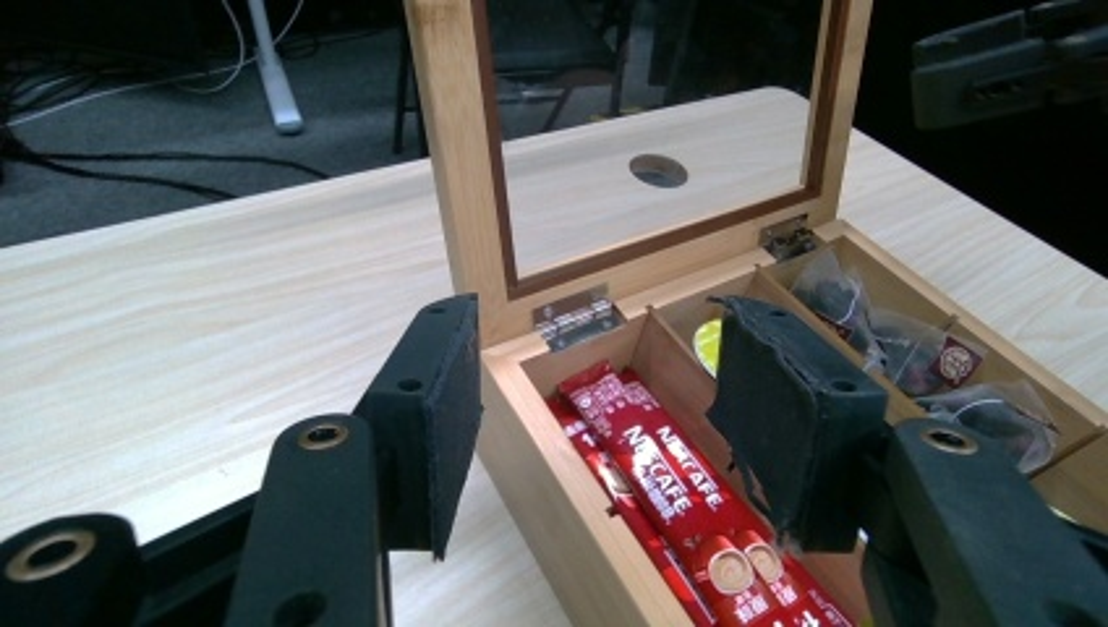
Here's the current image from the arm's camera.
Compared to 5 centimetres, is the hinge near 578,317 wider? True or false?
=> false
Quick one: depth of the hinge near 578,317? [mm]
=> about 244 millimetres
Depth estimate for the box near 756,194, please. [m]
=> about 0.293 metres
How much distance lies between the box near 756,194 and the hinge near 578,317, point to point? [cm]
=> about 12.3 centimetres
